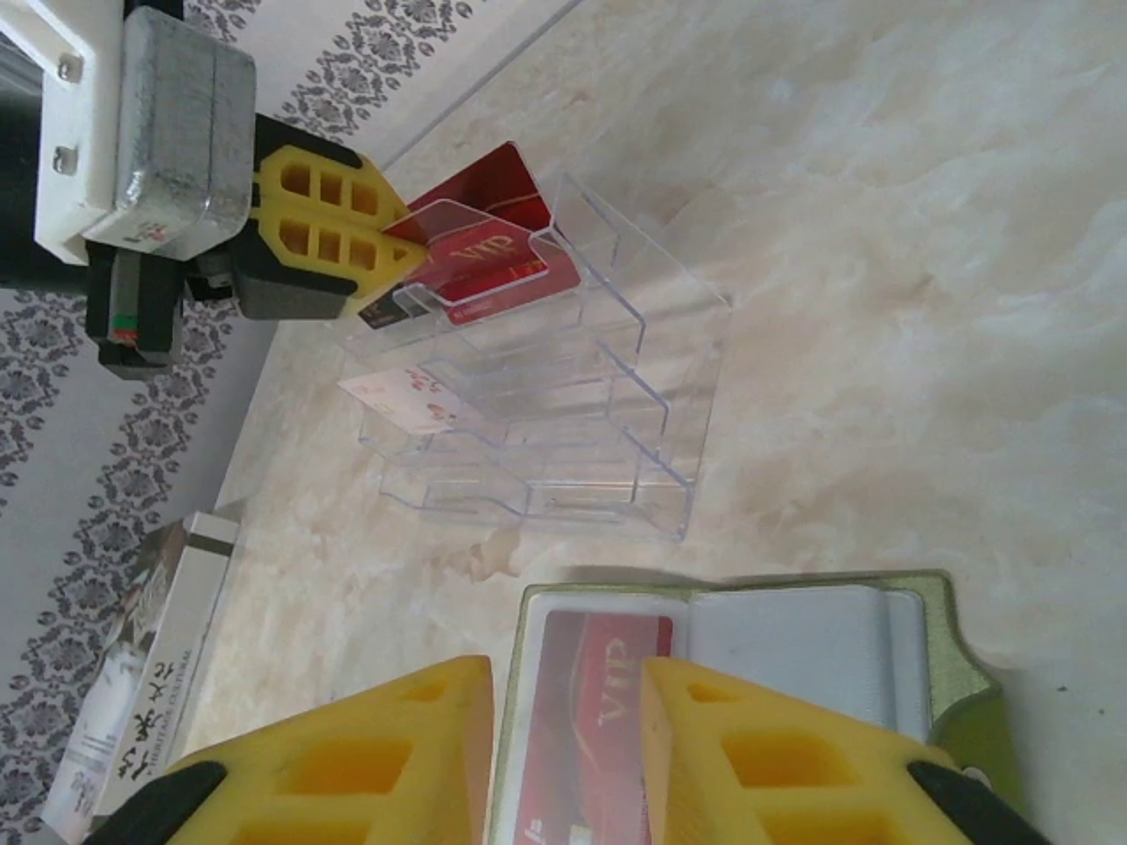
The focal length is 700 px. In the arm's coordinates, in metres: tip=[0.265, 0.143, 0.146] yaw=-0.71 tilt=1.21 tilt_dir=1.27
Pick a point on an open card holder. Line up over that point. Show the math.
Open card holder: pixel (960, 696)
Where the gripper would land: (958, 775)
Error right in the picture ≈ 0.006 m
Error up in the picture ≈ 0.018 m
Picture right, in the arm's axes = (cos(yaw), sin(yaw)) = (cos(-0.71), sin(-0.71)) = (0.758, -0.652)
Picture up, in the arm's axes = (-sin(yaw), cos(yaw)) = (0.652, 0.758)
Move = error right * picture right + error up * picture up = 0.006 * (0.758, -0.652) + 0.018 * (0.652, 0.758) = (0.016, 0.010) m
New position = tip + move = (0.265, 0.143) + (0.016, 0.010) = (0.281, 0.153) m
Length of the move = sqrt(0.016^2 + 0.010^2) = 0.019 m
Lined up before moving (within 0.02 m)? 0.019 < 0.02, so yes
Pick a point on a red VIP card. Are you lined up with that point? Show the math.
Red VIP card: pixel (589, 705)
Where the gripper would land: (958, 775)
Error right in the picture ≈ -0.110 m
Error up in the picture ≈ 0.032 m
Picture right, in the arm's axes = (cos(yaw), sin(yaw)) = (cos(-0.71), sin(-0.71)) = (0.758, -0.652)
Picture up, in the arm's axes = (-sin(yaw), cos(yaw)) = (0.652, 0.758)
Move = error right * picture right + error up * picture up = -0.110 * (0.758, -0.652) + 0.032 * (0.652, 0.758) = (-0.063, 0.096) m
New position = tip + move = (0.265, 0.143) + (-0.063, 0.096) = (0.202, 0.239) m
Length of the move = sqrt((-0.063)^2 + 0.096^2) = 0.115 m
Lined up (within 0.02 m)? 0.115 >= 0.02, so no
